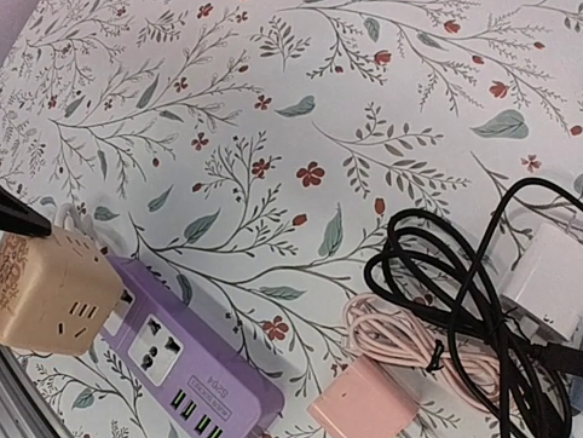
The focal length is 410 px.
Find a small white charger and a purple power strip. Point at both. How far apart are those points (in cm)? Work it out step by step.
Small white charger: pixel (553, 283), depth: about 15.4 cm
Purple power strip: pixel (217, 396), depth: about 22.3 cm
Difference across the image: about 16.9 cm
Depth difference = 22.3 - 15.4 = 6.9 cm
Total distance = sqrt(difference across the image^2 + depth difference^2) = sqrt(16.9^2 + 6.9^2) = 18.3 cm
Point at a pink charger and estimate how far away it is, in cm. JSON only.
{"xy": [364, 408], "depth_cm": 18.9}
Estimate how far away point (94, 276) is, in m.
0.20
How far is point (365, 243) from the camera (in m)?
0.23
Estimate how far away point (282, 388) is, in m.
0.24
